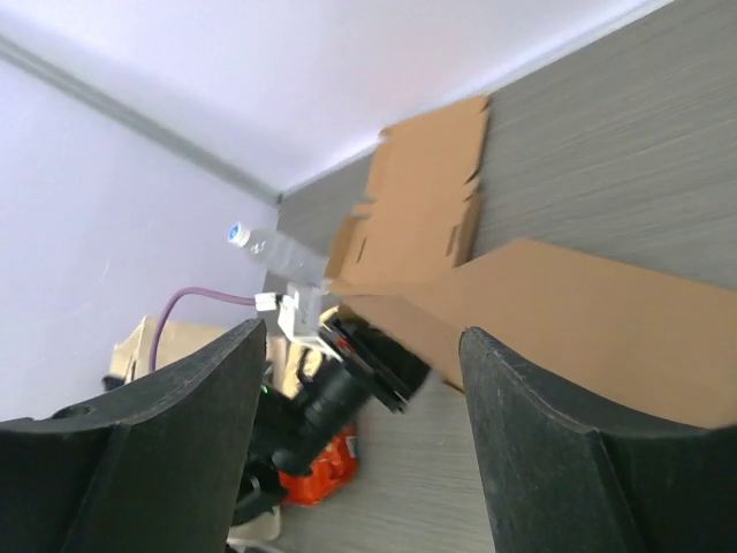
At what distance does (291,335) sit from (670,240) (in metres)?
0.380

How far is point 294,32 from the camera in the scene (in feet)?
2.293

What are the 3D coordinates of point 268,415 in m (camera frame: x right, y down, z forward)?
(-0.082, 0.113, 0.365)

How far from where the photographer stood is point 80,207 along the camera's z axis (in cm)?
83.4

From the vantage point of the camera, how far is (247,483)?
39.1cm

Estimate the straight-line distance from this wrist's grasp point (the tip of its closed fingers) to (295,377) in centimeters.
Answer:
60.4

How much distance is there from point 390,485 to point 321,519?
0.138 metres

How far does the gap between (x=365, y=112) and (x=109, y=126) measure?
1.699 feet

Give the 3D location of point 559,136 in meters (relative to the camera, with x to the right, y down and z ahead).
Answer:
(0.243, -0.179, 0.577)

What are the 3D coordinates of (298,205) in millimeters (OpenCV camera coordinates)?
(-158, -155, 995)

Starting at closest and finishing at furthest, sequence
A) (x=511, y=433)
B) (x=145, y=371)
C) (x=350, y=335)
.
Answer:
(x=511, y=433) → (x=350, y=335) → (x=145, y=371)

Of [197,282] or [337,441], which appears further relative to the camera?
[197,282]

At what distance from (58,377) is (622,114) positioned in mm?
938

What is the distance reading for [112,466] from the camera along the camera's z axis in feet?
0.200

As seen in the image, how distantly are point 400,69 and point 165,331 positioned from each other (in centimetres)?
57.0

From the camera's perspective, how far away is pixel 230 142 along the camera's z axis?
0.976m

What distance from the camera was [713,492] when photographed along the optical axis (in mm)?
45

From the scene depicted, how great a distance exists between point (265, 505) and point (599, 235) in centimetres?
44.0

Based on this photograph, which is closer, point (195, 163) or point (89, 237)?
point (89, 237)

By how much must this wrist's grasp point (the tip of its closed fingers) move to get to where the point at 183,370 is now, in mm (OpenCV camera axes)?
(-38, 3, -52)

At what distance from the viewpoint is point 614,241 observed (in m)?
0.483

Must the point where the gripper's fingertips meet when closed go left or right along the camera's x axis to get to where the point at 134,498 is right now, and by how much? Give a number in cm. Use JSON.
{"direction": "left", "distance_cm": 3.3}

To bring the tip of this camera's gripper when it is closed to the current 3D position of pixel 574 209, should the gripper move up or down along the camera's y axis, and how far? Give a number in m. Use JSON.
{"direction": "up", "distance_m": 0.097}

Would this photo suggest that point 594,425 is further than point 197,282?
No

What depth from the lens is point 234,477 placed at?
117 mm

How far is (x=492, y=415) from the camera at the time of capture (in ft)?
0.363

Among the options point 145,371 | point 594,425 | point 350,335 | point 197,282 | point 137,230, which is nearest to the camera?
point 594,425
